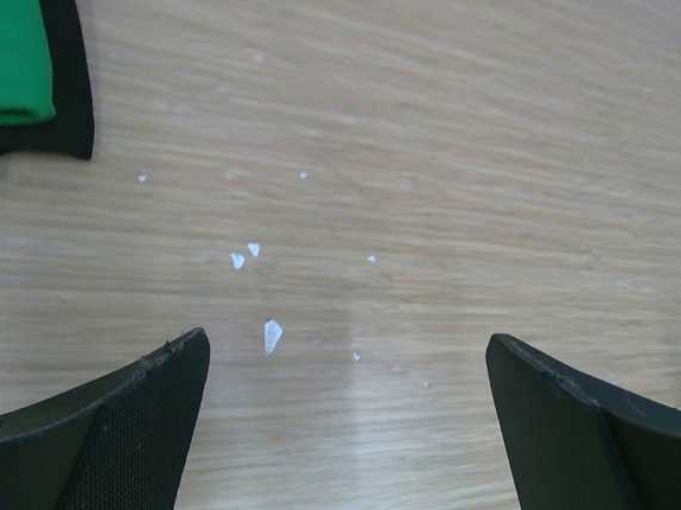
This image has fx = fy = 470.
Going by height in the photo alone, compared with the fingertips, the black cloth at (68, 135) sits higher.
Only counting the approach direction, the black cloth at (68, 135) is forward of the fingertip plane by 100 millimeters.
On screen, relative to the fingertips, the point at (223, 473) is lower.
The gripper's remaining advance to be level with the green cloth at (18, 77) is 89 millimeters.
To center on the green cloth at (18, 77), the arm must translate left.
